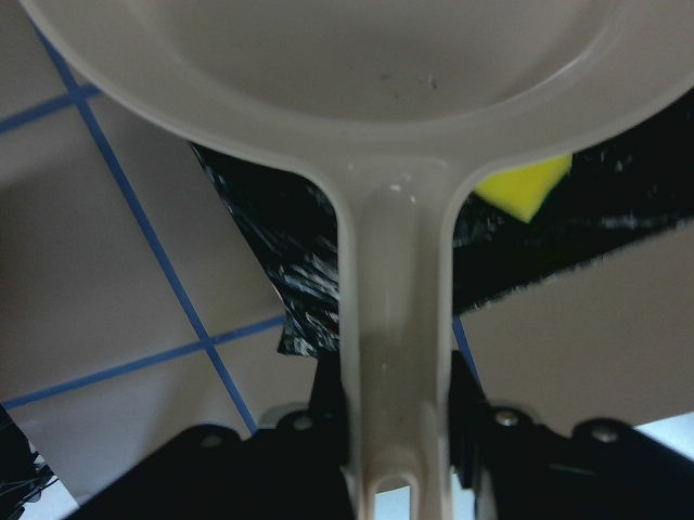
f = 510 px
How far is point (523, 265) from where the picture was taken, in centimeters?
37.3 centimeters.
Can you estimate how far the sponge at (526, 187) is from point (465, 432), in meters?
About 0.265 meters, straight-line.
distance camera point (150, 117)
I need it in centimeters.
The depth is 13.7 centimeters.
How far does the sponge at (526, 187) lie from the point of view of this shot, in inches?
It's 13.8 inches away.
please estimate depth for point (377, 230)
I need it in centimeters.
I'd estimate 13.9 centimeters.
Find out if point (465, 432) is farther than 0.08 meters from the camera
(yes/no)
Yes.
